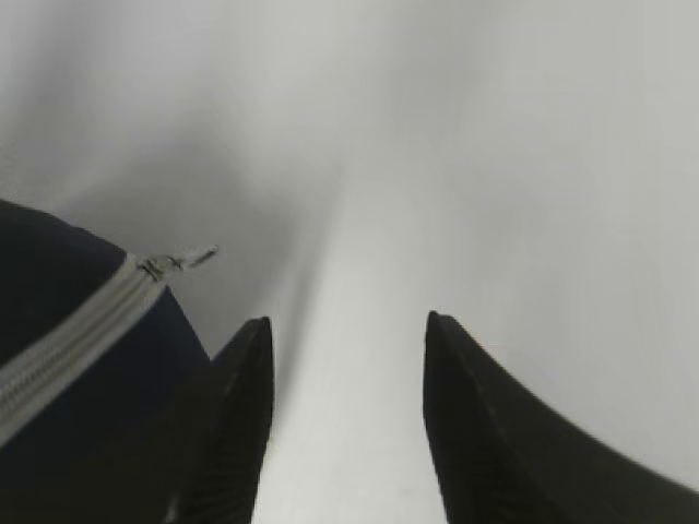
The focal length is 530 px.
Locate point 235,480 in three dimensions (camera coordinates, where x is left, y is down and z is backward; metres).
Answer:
(0.019, 0.038, -0.086)

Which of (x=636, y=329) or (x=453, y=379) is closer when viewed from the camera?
(x=453, y=379)

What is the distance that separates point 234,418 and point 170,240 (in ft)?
0.85

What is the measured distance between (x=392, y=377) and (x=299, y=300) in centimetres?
7.2

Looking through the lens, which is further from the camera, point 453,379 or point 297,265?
point 297,265

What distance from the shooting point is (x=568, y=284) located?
31.7 cm

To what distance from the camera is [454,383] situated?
9.4 centimetres

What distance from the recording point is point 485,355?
9.7cm

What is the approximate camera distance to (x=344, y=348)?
1.051 feet

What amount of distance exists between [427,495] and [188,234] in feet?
0.69

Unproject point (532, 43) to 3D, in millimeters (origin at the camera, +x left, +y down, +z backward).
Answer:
(-109, -121, -327)

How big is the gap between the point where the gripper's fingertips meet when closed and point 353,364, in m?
0.20

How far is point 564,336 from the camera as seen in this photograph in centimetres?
31.6

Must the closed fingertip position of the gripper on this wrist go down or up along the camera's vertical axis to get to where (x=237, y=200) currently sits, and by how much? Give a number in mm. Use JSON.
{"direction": "up", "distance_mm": 51}

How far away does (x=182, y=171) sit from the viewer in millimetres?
330

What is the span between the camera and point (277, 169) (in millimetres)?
328

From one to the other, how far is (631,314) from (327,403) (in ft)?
0.61

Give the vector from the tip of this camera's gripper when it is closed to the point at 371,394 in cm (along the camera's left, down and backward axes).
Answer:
(-1.3, 6.5, -19.7)

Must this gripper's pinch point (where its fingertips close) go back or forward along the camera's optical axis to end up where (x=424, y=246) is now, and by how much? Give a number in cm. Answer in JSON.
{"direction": "forward", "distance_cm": 20.0}

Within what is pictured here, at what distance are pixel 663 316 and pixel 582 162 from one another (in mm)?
101

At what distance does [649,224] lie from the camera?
1.040ft

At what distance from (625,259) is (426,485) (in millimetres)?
176

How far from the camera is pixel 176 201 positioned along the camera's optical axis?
329mm

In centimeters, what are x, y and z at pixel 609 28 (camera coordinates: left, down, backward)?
(-15.5, -12.9, -32.6)

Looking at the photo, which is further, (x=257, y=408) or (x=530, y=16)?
(x=530, y=16)
